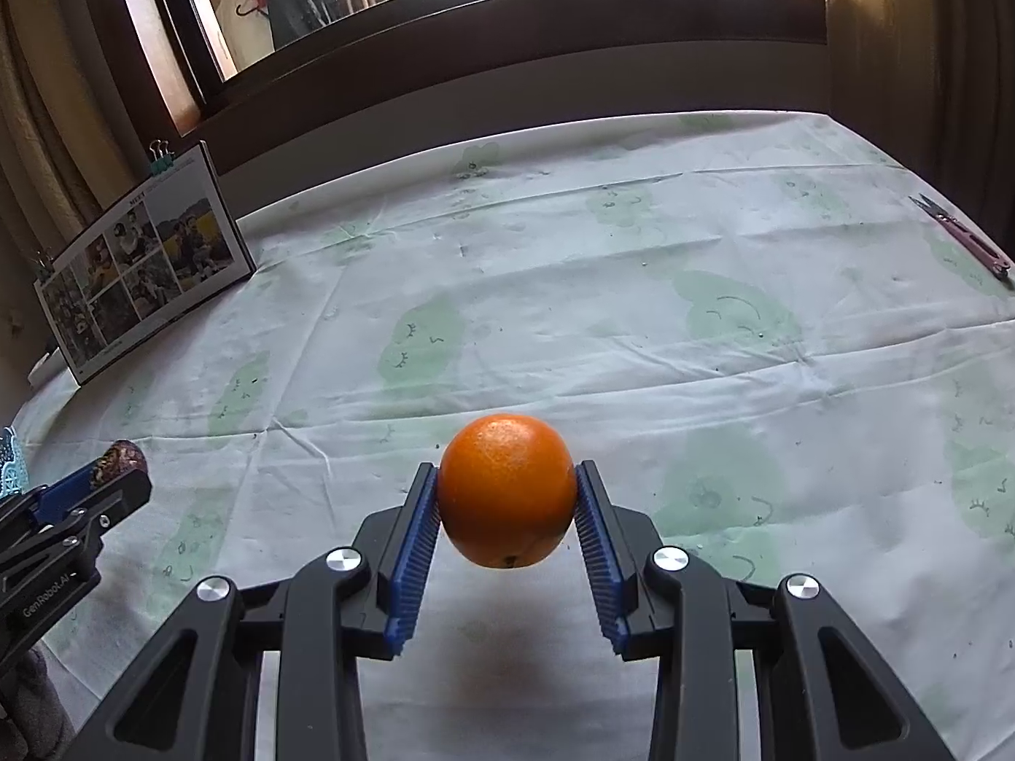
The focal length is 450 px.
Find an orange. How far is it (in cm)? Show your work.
Location: (504, 472)
Edges: (437, 490), (576, 490)
Apparent size = 576 - 437 = 139 px
Real size ≈ 3.4 cm
Depth = focal length * real size / apparent size = 450 * 3.4 / 139 = 11.0 cm
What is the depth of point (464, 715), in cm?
9.9
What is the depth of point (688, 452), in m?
0.145
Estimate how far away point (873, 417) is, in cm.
12.7
